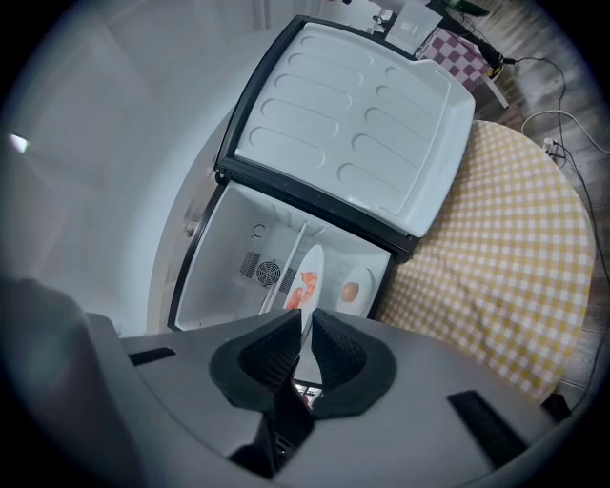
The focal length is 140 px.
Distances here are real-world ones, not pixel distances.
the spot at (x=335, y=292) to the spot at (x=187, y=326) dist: 471 mm
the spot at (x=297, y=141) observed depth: 223 mm
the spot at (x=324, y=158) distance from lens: 232 mm
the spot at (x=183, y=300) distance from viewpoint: 265 mm
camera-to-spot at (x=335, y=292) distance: 506 mm
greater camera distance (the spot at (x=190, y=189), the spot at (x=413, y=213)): The spot at (x=190, y=189)
